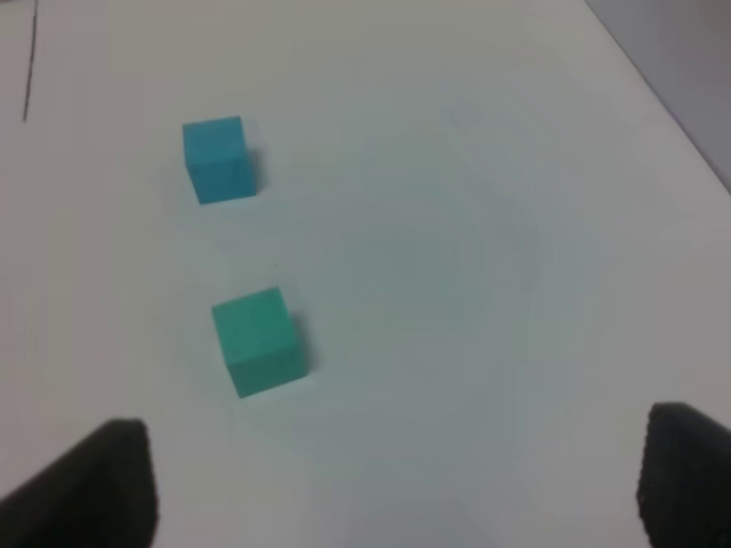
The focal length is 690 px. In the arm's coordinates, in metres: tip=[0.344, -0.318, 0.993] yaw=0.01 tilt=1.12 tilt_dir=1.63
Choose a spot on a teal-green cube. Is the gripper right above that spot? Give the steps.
Teal-green cube: at (259, 340)
Spot straight below the gripper: below the picture
Gap right in the picture ≈ -0.064 m
Gap up in the picture ≈ 0.148 m
Picture right, in the arm's axes = (cos(yaw), sin(yaw)) = (cos(0.01), sin(0.01)) = (1.000, 0.010)
Picture up, in the arm's axes = (-sin(yaw), cos(yaw)) = (-0.010, 1.000)
Move = gap right * picture right + gap up * picture up = -0.064 * (1.000, 0.010) + 0.148 * (-0.010, 1.000) = (-0.065, 0.147) m
Target = tip + move = (0.344, -0.318) + (-0.065, 0.147) = (0.279, -0.171) m
Distance to move = sqrt((-0.065)^2 + 0.147^2) = 0.161 m
Lined up (within 0.02 m)? 0.161 >= 0.02, so no
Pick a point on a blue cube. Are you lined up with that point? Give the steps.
Blue cube: at (218, 158)
Spot straight below the gripper: below the picture
Gap right in the picture ≈ -0.100 m
Gap up in the picture ≈ 0.283 m
Picture right, in the arm's axes = (cos(yaw), sin(yaw)) = (cos(0.01), sin(0.01)) = (1.000, 0.010)
Picture up, in the arm's axes = (-sin(yaw), cos(yaw)) = (-0.010, 1.000)
Move = gap right * picture right + gap up * picture up = -0.100 * (1.000, 0.010) + 0.283 * (-0.010, 1.000) = (-0.103, 0.282) m
Target = tip + move = (0.344, -0.318) + (-0.103, 0.282) = (0.241, -0.036) m
Distance to move = sqrt((-0.103)^2 + 0.282^2) = 0.300 m
Lined up (within 0.02 m)? 0.300 >= 0.02, so no
